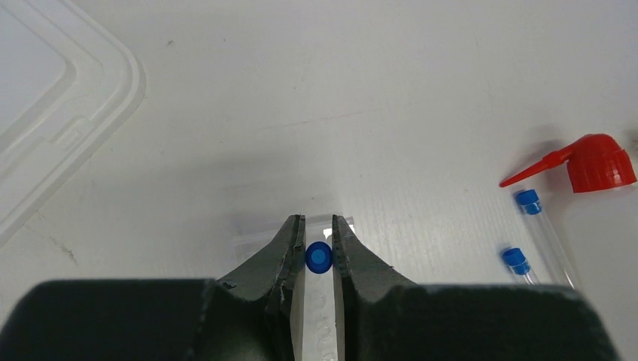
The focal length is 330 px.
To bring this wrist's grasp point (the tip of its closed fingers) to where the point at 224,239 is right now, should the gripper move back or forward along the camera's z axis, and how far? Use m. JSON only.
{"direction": "forward", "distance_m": 0.078}

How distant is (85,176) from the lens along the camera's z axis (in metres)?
0.225

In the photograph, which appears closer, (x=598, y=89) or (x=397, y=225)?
(x=397, y=225)

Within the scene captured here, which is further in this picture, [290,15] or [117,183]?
[290,15]

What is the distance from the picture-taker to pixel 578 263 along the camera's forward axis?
243 millimetres

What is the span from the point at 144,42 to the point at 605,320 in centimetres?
40.2

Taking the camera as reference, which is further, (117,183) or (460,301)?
(117,183)

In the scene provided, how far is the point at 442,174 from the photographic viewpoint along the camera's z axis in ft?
0.806

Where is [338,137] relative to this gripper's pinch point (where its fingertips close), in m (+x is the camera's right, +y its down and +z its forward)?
(0.012, -0.053, 0.094)

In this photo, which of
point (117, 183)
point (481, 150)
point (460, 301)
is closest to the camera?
point (460, 301)

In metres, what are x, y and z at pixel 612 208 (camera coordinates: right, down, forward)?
(0.223, 0.019, 0.249)

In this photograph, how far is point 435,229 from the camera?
0.240 m

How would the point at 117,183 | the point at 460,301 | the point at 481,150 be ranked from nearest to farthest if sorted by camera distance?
1. the point at 460,301
2. the point at 117,183
3. the point at 481,150

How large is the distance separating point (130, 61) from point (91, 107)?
1.65 inches

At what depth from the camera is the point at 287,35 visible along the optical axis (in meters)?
0.251

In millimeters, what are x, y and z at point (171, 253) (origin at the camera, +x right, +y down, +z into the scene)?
(-104, 48, 223)

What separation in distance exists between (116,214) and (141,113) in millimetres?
73

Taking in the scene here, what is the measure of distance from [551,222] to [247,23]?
0.913 feet

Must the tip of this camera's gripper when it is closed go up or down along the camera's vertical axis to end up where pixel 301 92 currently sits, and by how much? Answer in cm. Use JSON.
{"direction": "up", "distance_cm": 8.7}

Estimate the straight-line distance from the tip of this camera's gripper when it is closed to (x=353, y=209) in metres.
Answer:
0.091

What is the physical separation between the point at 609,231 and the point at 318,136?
234mm

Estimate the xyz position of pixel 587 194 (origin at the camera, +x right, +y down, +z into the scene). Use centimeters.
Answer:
(20.5, 0.8, 25.0)

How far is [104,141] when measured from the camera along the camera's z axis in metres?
0.229

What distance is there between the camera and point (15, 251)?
216mm

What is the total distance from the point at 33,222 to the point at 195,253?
0.363 ft

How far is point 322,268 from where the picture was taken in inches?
5.44

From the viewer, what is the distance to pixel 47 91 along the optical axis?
0.217 m
